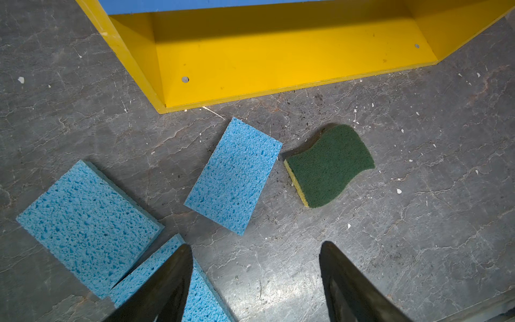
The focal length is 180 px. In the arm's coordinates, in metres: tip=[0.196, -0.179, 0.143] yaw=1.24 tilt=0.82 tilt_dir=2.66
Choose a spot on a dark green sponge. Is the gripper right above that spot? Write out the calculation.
Dark green sponge: at (330, 165)
Spot straight below the gripper: (241, 237)
Offset right in the picture ≈ 0.113 m
Offset up in the picture ≈ 0.080 m
Picture right, in the arm's axes = (cos(yaw), sin(yaw)) = (cos(1.24), sin(1.24)) = (0.325, 0.946)
Picture up, in the arm's axes = (-sin(yaw), cos(yaw)) = (-0.946, 0.325)
Move = offset right × picture right + offset up × picture up = 0.113 × (0.325, 0.946) + 0.080 × (-0.946, 0.325) = (-0.039, 0.133) m
Goal = tip + move = (0.196, -0.179) + (-0.039, 0.133) = (0.157, -0.046) m
Length of the move = √((-0.039)² + 0.133²) = 0.139 m
Lined up (within 0.02 m)? 0.139 ≥ 0.02, so no
